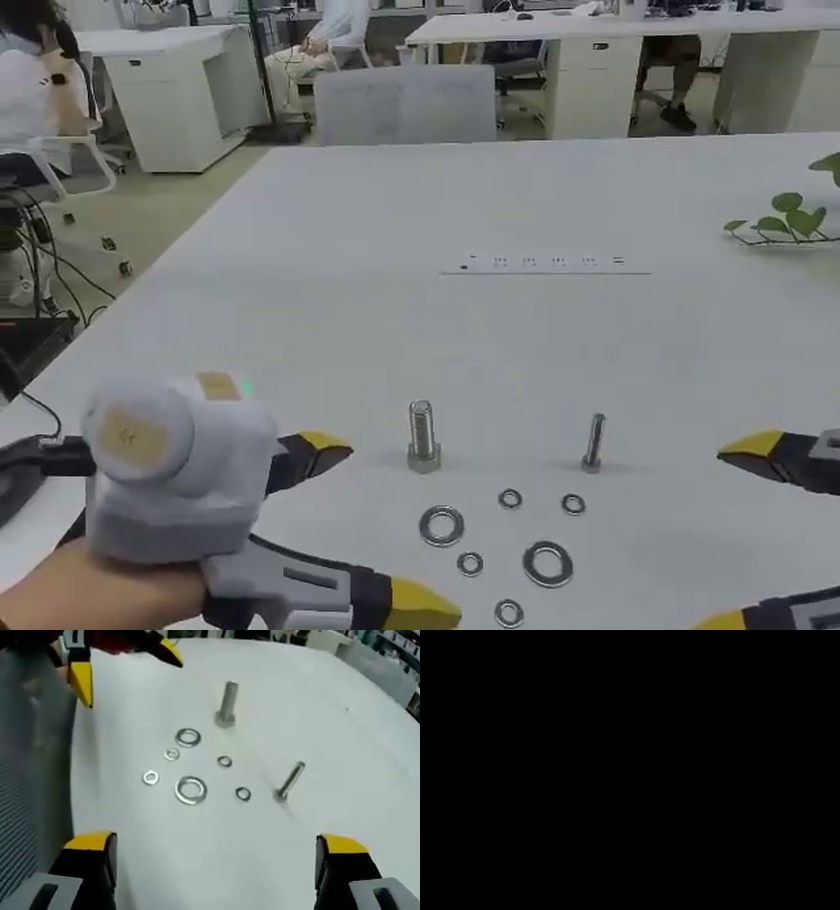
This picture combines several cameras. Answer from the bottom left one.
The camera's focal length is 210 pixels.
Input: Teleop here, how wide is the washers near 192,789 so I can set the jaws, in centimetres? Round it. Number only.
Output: 3
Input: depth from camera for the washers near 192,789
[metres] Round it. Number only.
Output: 0.23
